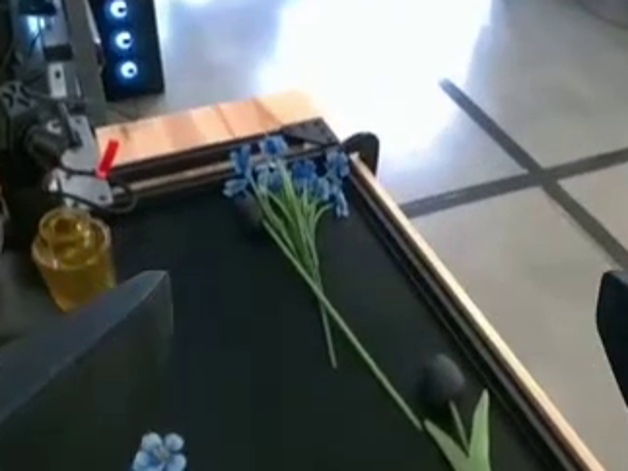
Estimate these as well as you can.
the surface at <488, 10> camera distance:
125.4 in.
camera range to the surface at <10, 158>:
25.1 in.
closer to viewer the surface at <605, 236> vs the surface at <358, 72>:
The surface at <605, 236>.
closer: the surface at <306, 434> or the surface at <232, 287>:
The surface at <306, 434>.
camera depth of the surface at <113, 345>:
3.3 in.
